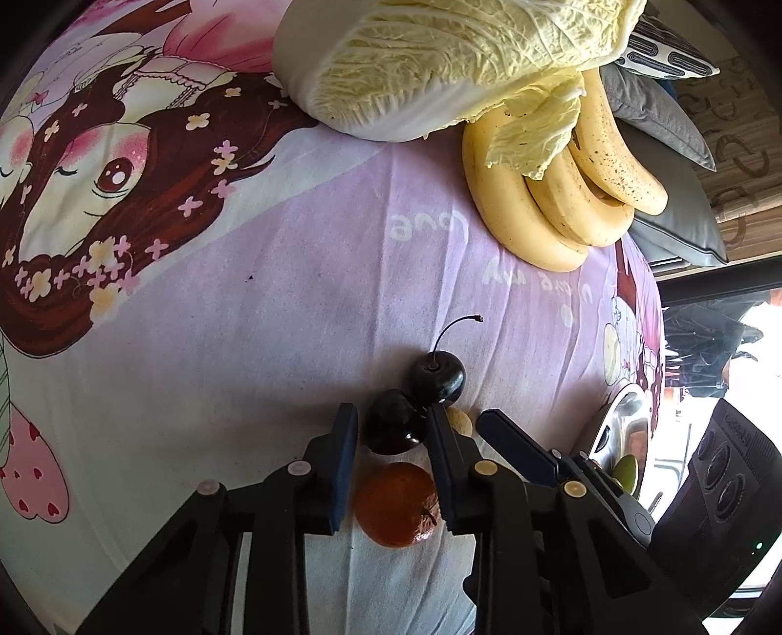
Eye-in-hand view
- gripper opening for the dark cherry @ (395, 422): 1.1in
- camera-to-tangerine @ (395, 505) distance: 4.2in
